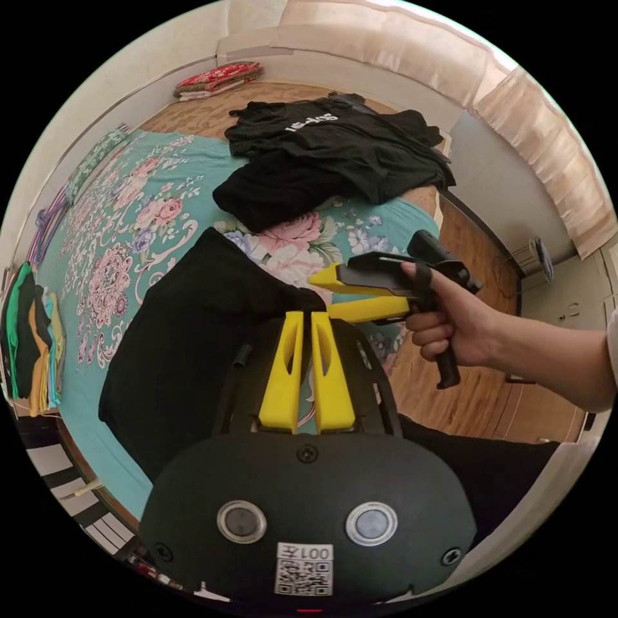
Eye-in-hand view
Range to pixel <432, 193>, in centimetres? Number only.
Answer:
33.3
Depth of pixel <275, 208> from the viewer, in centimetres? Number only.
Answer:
25.6
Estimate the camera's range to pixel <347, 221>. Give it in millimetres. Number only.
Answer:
294
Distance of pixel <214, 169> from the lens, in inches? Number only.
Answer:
12.4
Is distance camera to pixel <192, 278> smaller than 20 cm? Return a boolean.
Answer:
false
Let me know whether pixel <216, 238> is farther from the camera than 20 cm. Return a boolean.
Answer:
true
